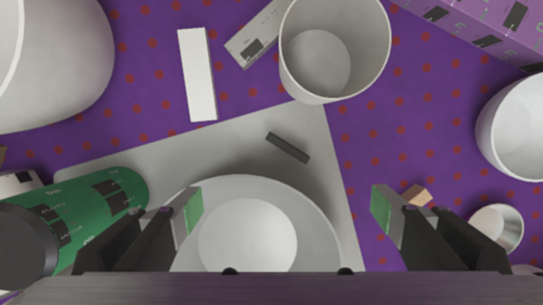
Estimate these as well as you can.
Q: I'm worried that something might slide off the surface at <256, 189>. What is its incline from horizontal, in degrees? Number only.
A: 52
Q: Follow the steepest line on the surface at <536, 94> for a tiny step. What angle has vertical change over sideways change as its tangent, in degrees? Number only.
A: 54
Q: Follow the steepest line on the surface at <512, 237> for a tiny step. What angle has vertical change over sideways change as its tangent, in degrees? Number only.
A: 62
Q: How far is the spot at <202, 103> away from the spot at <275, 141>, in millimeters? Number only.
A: 91
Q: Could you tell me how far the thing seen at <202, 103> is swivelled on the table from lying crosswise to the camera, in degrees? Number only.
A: 85
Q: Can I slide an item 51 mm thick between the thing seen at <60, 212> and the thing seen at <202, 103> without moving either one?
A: yes
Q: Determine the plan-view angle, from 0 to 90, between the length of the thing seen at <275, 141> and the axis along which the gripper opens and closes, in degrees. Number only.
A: 33
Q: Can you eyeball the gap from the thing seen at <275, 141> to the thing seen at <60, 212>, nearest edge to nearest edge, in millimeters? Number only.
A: 150
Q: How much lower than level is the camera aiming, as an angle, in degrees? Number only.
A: 81
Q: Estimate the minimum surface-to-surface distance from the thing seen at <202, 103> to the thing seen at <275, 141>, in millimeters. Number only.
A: 58
